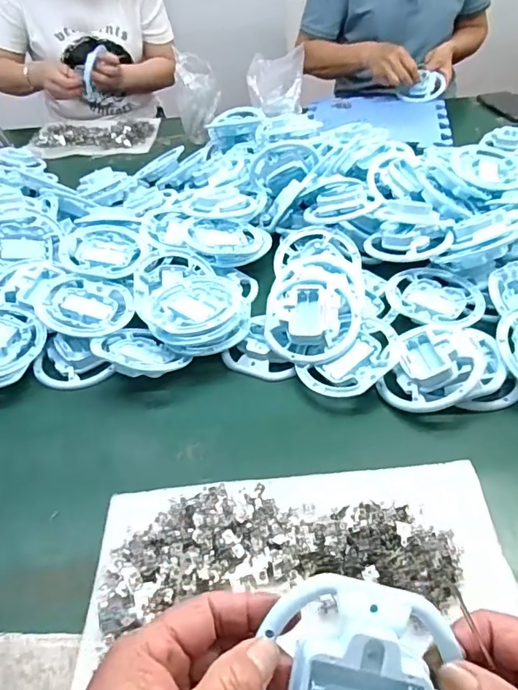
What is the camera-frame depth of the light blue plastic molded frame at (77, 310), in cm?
58.0
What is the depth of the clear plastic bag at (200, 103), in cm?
101.1
